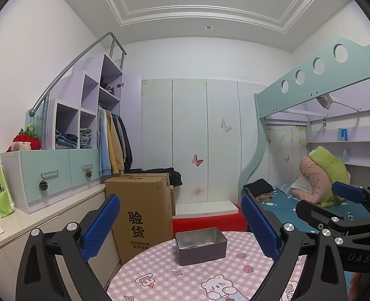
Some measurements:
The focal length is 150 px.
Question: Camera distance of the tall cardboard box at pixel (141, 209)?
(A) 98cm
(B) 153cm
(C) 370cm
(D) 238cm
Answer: (A)

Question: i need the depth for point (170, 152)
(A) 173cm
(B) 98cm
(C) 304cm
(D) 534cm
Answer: (A)

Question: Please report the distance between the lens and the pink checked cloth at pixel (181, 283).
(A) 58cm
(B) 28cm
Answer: (B)

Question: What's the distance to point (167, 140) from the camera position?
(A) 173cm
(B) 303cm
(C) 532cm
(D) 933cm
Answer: (A)

